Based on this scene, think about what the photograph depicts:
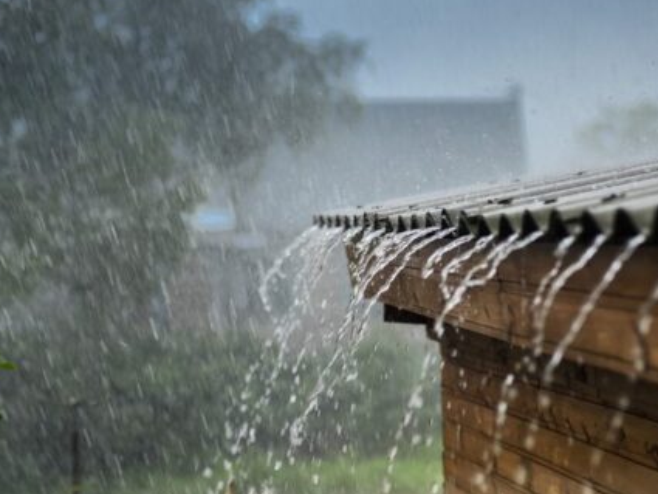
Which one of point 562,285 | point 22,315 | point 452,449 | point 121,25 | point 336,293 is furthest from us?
point 336,293

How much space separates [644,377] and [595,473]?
109cm

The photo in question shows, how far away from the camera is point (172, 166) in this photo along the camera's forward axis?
17350 mm

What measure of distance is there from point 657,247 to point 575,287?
321mm

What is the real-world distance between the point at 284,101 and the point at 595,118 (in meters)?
23.7

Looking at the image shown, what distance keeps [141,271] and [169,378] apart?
7.18 feet

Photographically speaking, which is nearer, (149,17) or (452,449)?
(452,449)

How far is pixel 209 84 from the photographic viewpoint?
20.6m

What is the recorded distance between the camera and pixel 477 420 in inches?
146

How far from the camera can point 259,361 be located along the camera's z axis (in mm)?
19511

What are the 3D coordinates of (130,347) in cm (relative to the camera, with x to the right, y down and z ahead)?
(-379, 192, 1776)

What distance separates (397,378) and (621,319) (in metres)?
19.0

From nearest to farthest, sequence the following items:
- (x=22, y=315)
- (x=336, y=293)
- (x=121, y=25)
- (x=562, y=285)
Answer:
(x=562, y=285)
(x=22, y=315)
(x=121, y=25)
(x=336, y=293)

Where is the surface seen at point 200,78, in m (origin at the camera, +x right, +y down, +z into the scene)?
(-2.84, -3.74, 20.51)

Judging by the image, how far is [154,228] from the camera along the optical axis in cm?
1735

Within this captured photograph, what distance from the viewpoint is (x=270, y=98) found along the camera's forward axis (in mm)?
21078

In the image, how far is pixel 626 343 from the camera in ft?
5.81

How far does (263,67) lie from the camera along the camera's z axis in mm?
21485

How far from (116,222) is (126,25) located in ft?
17.8

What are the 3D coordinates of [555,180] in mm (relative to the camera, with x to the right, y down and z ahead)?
(977, -288, 3977)

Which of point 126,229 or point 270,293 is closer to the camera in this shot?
point 126,229

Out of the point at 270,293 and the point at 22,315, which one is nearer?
the point at 22,315

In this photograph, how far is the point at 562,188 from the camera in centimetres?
310
